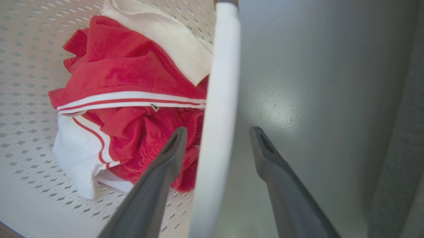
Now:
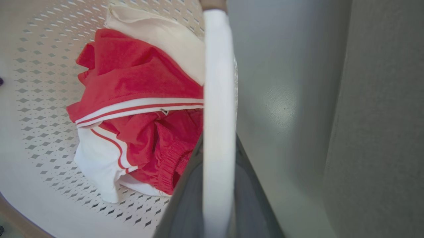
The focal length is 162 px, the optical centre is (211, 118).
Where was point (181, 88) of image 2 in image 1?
moved
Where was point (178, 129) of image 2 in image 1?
moved
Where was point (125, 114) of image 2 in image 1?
moved
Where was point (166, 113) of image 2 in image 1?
moved
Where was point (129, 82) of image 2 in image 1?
moved
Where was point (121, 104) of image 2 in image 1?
moved
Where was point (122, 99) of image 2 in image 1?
moved
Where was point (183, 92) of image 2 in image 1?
moved
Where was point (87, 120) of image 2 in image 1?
moved
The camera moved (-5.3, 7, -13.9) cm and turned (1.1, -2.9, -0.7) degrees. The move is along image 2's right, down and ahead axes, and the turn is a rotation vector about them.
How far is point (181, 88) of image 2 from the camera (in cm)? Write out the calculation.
In image 1: it moved, so can't triangulate
Depth by eye ≈ 16.8 cm
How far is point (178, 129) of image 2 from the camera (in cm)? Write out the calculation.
In image 1: it moved, so can't triangulate
Depth by eye ≈ 17.6 cm
